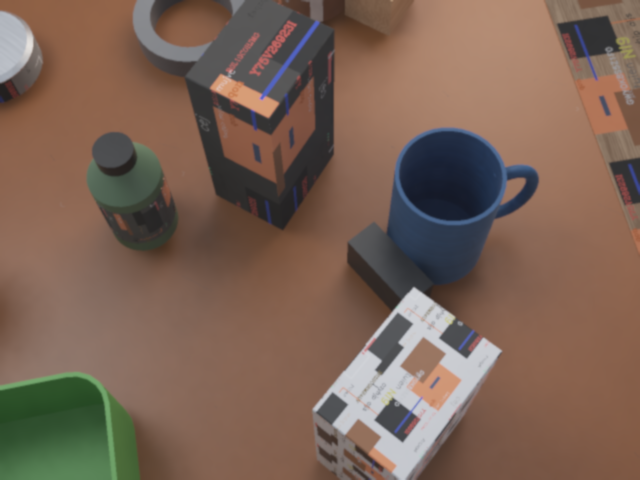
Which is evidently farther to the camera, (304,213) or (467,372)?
(304,213)

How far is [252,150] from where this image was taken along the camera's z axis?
0.607m

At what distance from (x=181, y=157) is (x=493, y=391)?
328 millimetres

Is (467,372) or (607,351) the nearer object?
(467,372)

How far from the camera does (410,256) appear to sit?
65.3 centimetres

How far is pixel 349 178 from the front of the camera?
0.727m

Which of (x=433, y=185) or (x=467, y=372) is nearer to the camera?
(x=467, y=372)

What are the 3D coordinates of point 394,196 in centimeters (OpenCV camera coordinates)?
(5.4, -3.2, 61.5)

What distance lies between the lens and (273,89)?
563 millimetres

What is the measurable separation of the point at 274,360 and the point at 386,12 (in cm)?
33.0

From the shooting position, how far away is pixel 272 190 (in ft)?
2.125

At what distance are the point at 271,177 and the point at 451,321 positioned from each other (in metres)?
0.192

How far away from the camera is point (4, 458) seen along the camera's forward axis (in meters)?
0.629

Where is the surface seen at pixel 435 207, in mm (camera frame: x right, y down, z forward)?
(97, -27, 710)

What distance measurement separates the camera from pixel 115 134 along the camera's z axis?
2.014ft

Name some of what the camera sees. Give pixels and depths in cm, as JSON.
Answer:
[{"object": "bottle", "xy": [131, 192], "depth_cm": 62.5}, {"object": "mug", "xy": [450, 192], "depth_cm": 69.7}]

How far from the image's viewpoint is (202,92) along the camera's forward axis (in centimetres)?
57.3

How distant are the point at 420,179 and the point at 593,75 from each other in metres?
1.379
